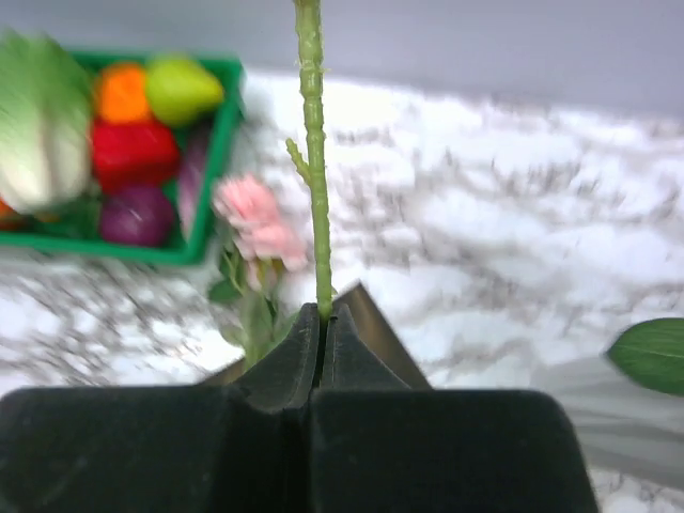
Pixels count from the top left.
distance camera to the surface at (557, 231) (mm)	451
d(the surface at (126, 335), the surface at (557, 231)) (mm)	475
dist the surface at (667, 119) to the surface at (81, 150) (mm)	662
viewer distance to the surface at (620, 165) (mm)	474
